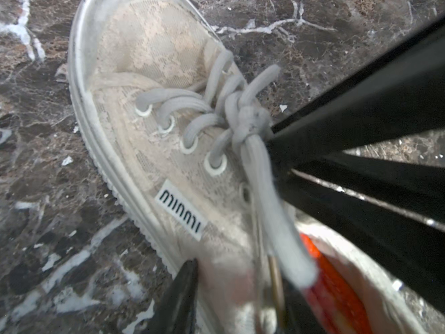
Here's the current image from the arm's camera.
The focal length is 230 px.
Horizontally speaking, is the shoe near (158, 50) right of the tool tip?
No.

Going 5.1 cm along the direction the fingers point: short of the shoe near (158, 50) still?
Yes.

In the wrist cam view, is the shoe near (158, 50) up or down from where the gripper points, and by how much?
In the gripper's frame, the shoe near (158, 50) sits relative to its pointing line, up or down, at 7.3 cm up.

